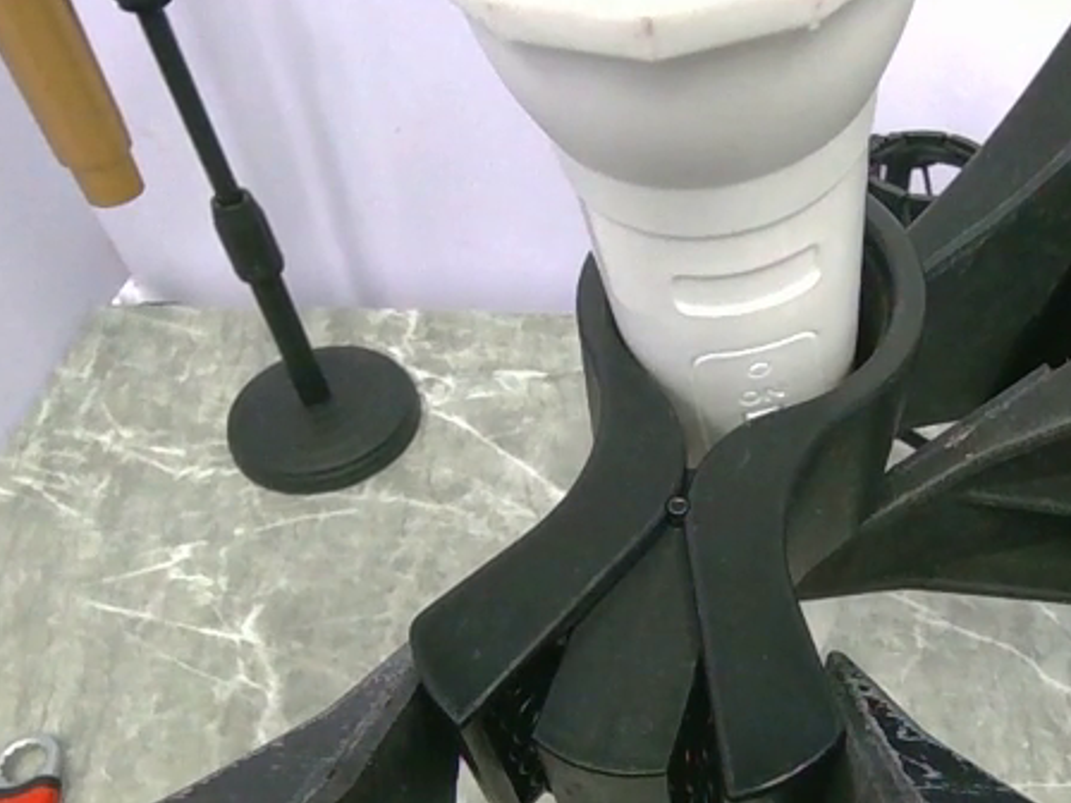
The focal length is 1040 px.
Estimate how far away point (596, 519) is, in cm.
12.7
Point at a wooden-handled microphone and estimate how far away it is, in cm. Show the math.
Pixel: (106, 163)
Opposite edges: (22, 95), (93, 57)
Apparent size = √((93 − 22)² + (95 − 57)²) = 81 px
True size ≈ 3.1 cm
Depth = focal length × true size ÷ apparent size = 1040 × 3.1 ÷ 81 = 39.8 cm
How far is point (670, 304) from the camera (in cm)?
12.3
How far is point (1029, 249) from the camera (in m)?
0.200
